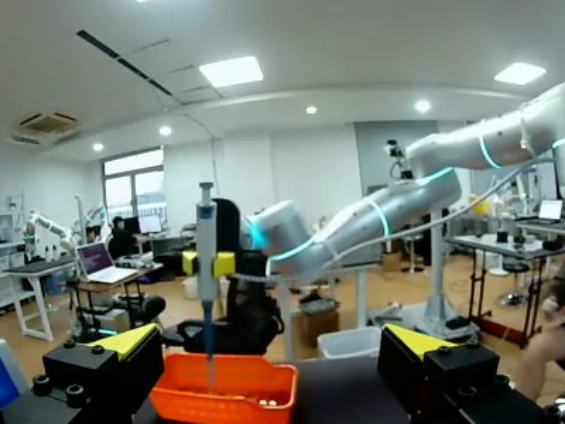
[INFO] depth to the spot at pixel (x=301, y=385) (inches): 23.1
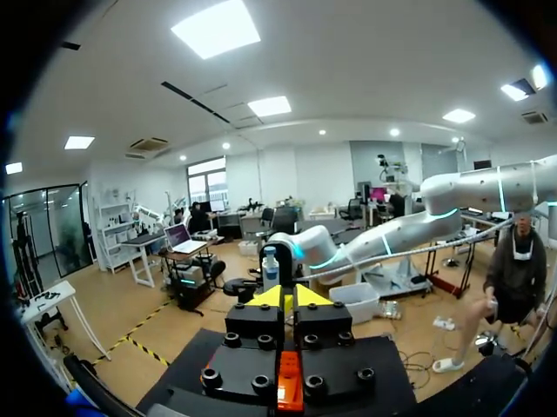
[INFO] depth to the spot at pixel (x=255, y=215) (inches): 157.5
